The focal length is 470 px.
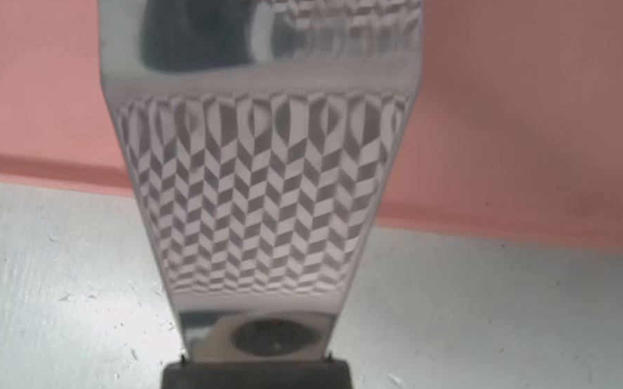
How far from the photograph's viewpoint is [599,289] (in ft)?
0.557

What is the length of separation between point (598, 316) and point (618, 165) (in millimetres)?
46

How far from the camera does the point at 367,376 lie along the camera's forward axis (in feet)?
0.559

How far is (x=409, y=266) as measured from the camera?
169mm

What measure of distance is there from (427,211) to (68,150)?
0.421 ft

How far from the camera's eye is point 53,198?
0.169 m

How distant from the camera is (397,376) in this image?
0.560 feet

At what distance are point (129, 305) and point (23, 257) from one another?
48 millimetres

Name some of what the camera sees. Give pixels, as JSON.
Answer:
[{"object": "steel scraper", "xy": [259, 183]}]

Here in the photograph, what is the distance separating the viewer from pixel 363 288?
169 mm

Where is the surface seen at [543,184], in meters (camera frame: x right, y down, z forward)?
(0.071, -0.001, 0.166)

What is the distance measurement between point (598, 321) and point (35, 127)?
8.10 inches

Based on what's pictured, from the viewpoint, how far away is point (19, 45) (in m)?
0.163

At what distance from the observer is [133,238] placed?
0.169m

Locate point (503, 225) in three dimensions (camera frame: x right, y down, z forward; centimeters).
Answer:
(6.0, 1.1, 16.6)
